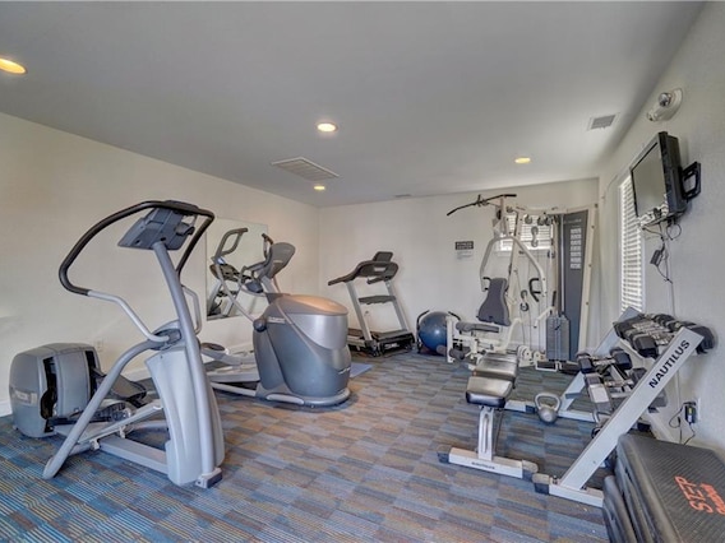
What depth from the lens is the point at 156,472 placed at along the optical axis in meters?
2.07

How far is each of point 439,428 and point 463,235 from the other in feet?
11.6

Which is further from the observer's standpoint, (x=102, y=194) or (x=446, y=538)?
(x=102, y=194)

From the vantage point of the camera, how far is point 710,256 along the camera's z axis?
160 centimetres

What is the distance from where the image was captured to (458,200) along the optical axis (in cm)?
556

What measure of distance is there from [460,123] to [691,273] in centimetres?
190

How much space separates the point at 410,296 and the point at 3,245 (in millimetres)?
4922

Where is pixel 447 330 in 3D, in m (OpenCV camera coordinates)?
(1.16, 0.81, 4.65)

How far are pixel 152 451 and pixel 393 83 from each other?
2.83 m

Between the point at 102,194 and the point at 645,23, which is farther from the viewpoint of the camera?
the point at 102,194

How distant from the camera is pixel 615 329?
228 centimetres

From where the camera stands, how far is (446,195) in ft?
18.6

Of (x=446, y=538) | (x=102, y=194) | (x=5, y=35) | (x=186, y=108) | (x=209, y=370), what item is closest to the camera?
(x=446, y=538)

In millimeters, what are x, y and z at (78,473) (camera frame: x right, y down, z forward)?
(-1691, 1205, 2050)

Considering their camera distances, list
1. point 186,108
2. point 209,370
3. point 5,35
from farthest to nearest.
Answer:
point 209,370, point 186,108, point 5,35

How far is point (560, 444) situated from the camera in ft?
7.76

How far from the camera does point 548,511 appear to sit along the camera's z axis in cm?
170

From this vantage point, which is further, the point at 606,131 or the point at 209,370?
the point at 209,370

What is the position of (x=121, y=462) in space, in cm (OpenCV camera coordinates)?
(-152, 121, 217)

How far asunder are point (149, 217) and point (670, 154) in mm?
2789

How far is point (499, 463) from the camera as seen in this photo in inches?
79.8

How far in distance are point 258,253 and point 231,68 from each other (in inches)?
129

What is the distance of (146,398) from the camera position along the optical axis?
10.2 ft
